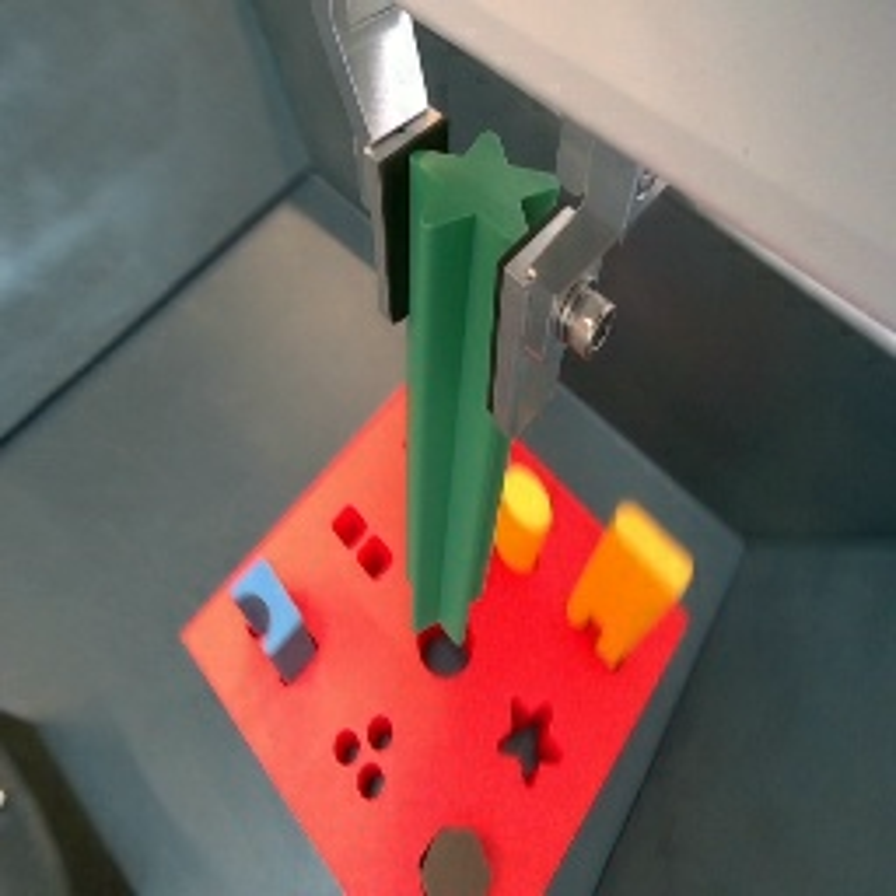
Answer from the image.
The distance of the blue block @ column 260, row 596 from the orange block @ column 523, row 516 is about 6.0 inches.
